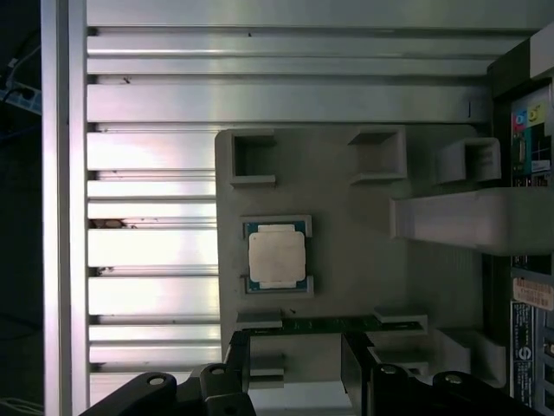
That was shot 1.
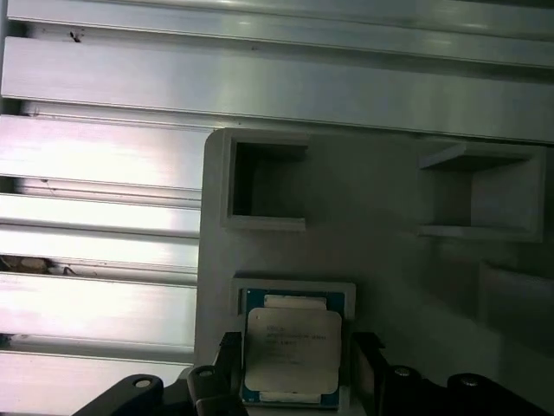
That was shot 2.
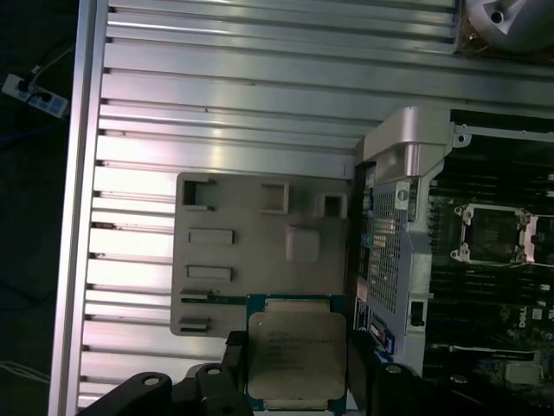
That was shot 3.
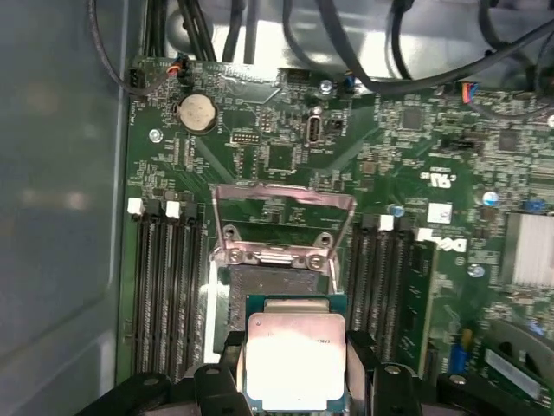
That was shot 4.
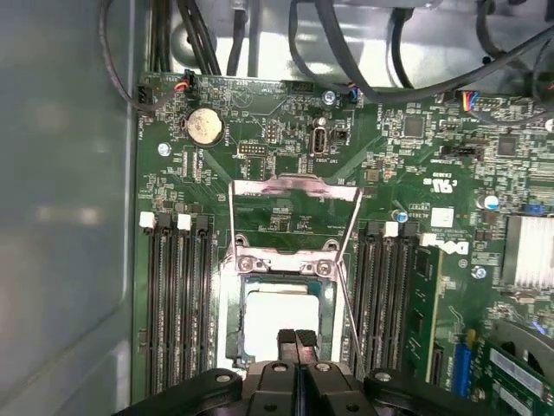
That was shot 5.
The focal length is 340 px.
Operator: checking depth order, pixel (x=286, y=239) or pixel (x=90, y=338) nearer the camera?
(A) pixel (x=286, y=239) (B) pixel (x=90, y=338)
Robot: B
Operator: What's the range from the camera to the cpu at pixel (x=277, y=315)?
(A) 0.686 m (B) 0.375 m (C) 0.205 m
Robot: C
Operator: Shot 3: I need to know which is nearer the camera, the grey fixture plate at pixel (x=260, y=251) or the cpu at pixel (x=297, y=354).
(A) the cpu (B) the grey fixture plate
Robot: A
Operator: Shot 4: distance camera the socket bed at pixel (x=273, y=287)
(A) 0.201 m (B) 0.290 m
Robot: A
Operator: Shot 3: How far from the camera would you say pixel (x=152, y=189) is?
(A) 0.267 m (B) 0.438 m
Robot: B
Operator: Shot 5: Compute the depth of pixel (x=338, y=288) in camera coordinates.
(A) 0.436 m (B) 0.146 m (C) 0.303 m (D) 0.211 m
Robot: D
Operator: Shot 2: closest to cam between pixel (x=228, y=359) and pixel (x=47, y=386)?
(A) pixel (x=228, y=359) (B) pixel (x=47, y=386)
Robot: A
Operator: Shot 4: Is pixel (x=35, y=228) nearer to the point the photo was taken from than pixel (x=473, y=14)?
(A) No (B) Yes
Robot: B
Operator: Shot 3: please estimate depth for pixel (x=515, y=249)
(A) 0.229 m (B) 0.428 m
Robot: B
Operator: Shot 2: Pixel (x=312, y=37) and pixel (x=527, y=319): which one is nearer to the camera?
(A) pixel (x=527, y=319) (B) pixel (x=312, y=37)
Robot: A
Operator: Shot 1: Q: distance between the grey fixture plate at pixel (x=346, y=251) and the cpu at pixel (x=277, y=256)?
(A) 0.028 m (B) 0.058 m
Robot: B
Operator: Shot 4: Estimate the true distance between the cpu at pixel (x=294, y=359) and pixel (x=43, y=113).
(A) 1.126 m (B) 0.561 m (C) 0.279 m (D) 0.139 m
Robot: D
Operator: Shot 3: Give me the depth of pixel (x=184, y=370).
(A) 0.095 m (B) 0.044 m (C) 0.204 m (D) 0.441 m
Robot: D
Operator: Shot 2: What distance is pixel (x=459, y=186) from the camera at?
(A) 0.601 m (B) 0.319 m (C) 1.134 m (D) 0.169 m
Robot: D
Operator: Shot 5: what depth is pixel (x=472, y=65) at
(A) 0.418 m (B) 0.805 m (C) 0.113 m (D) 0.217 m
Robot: D
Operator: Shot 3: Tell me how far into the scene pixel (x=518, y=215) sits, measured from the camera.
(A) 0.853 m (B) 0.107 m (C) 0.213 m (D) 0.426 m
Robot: D
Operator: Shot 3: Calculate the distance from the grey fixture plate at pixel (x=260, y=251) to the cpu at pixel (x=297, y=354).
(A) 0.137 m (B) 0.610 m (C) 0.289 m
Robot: C
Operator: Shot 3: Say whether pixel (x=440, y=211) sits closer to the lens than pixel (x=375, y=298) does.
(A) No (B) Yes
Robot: A
